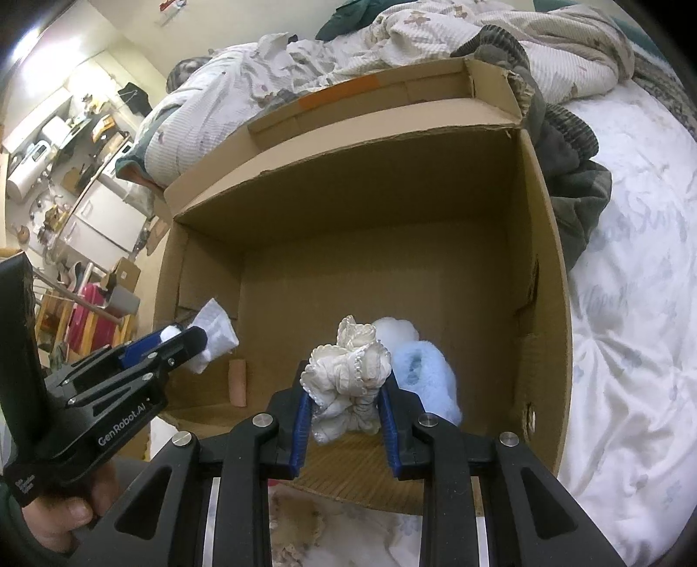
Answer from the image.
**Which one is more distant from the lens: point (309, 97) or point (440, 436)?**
Out of point (309, 97) and point (440, 436), the one further from the camera is point (309, 97).

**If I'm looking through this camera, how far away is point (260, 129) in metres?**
Point (260, 129) lies at roughly 0.289 m from the camera.

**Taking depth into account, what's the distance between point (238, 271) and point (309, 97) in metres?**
The straight-line distance between point (238, 271) and point (309, 97) is 0.226 m.

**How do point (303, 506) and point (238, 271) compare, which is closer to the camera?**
Measured from the camera, the closer of point (303, 506) and point (238, 271) is point (303, 506).

